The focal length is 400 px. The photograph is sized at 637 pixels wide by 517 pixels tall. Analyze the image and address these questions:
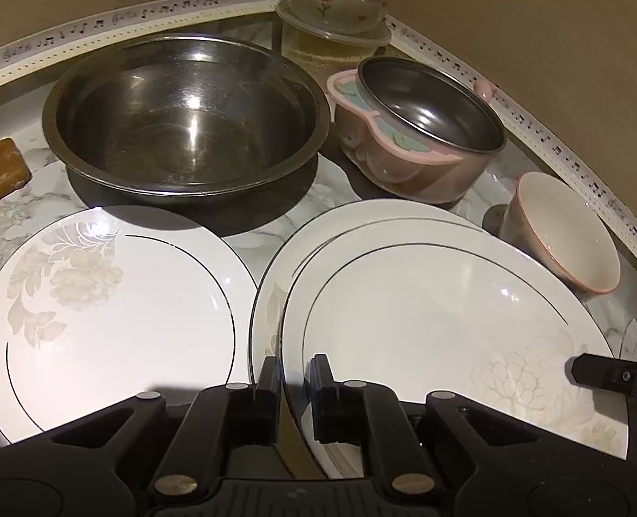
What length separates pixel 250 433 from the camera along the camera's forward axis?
9.6 cm

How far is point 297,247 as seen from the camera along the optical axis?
0.667 ft

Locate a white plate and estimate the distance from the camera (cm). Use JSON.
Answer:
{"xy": [430, 319], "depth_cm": 22.7}

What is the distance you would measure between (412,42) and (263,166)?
0.233 m

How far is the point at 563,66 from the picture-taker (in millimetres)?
283

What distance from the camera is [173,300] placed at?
209 millimetres

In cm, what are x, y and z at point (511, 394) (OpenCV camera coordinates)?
(11.6, 7.9, 21.0)

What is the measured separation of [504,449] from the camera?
2.56 inches

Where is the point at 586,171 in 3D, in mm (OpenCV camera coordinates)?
(255, -83, 314)

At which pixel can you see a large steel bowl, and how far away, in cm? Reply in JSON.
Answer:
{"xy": [187, 120], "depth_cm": 30.2}

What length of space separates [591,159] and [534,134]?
0.201ft

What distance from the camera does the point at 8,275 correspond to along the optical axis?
177 mm

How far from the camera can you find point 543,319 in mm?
226

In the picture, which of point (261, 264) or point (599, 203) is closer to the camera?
point (261, 264)

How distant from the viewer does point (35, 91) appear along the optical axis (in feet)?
0.787

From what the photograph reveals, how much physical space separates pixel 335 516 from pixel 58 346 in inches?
7.28

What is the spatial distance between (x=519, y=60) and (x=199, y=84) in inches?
11.37

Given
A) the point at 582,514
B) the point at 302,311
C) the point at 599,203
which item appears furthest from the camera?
the point at 599,203

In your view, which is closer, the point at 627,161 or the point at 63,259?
the point at 63,259
